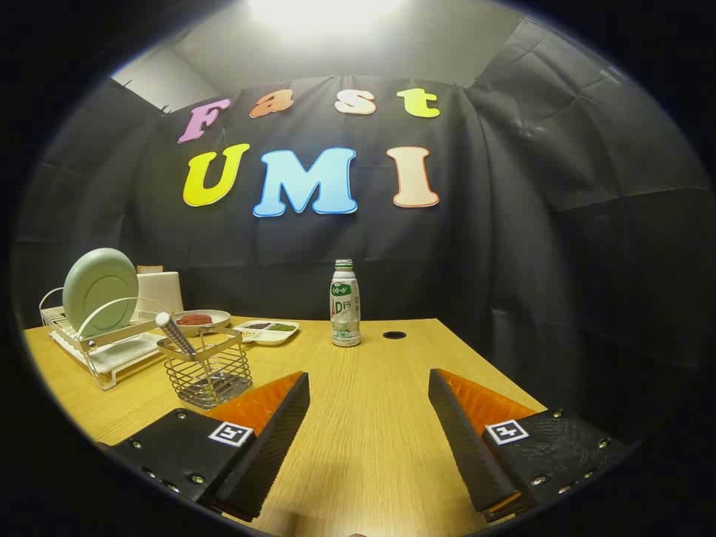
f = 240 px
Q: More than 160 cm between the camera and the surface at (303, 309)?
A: no
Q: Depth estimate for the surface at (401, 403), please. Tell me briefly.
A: 22.3 cm from the camera.
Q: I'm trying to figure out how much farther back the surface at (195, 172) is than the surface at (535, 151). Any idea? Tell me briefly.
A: 26.4 cm behind.
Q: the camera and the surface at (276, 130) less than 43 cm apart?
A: no
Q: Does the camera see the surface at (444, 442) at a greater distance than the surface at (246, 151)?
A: no
